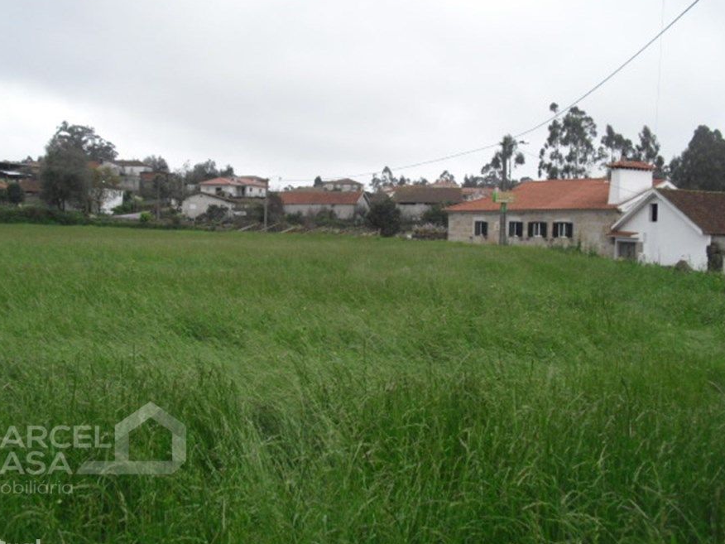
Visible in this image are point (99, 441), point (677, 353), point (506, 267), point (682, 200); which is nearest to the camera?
point (99, 441)

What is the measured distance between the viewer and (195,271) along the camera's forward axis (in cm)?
1437

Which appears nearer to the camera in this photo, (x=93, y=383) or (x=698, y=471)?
(x=698, y=471)

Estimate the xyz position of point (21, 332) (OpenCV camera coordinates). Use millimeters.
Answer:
(-4045, 718, 6975)

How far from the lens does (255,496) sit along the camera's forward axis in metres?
3.04

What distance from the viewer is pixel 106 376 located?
15.5 feet

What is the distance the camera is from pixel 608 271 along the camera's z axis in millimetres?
18474

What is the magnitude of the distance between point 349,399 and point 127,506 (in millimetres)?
1684

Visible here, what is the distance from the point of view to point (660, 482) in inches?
127

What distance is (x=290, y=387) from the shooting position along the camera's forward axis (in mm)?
4883

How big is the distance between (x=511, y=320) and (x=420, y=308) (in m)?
1.41

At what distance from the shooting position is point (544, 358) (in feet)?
23.4

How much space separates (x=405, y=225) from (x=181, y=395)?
53458 millimetres

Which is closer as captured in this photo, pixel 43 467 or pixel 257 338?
pixel 43 467

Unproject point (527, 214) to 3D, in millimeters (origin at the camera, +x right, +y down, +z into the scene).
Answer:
(12249, -4260, 44792)

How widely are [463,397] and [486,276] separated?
36.7ft

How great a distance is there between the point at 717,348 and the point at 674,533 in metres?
6.02

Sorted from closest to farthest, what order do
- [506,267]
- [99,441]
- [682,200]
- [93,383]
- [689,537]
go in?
[689,537] < [99,441] < [93,383] < [506,267] < [682,200]

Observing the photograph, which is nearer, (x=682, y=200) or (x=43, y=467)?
(x=43, y=467)

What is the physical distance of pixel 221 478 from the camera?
3.37 meters

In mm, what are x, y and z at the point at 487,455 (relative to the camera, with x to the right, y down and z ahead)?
(720, 1064, 3528)

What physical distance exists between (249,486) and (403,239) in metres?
42.5

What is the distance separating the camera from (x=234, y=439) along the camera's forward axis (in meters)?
3.76
